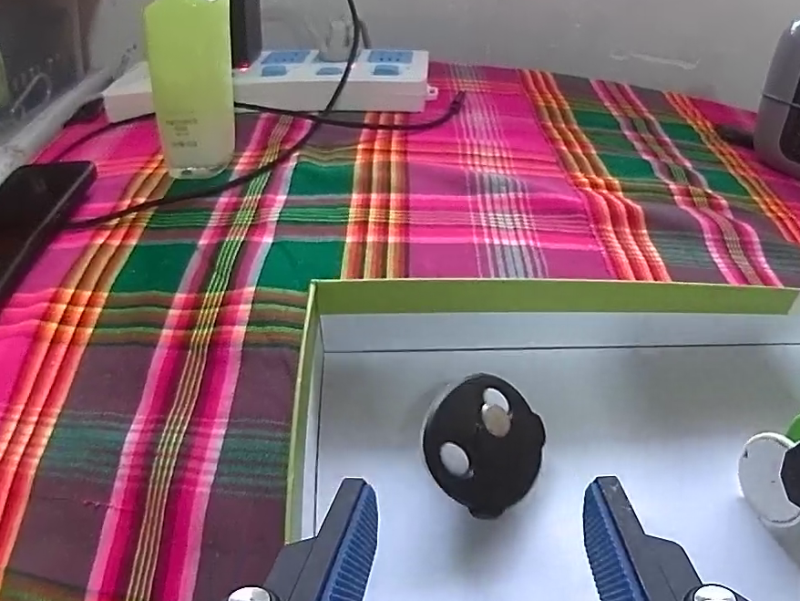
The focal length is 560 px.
Reading the image from right to left, which do you come to first, the black round disc or the white power strip?
Answer: the black round disc
If the camera fired its flash, would the black round disc catch less of that light than the green bottle at <189, 86>?
Answer: no
If a cursor moved straight across the picture from right to left, would it pass the black round disc before the green bottle at <189, 86>?
Answer: yes
If the white power strip were nudged slightly to the right from the camera's view, would the white power strip and the green bottle at <189, 86> end up closer together or further apart?
Answer: further apart
If you pan a magnifier downward starting at the photo's top edge, which of the black round disc or the green bottle at <189, 86> does it pass over first?
Answer: the green bottle
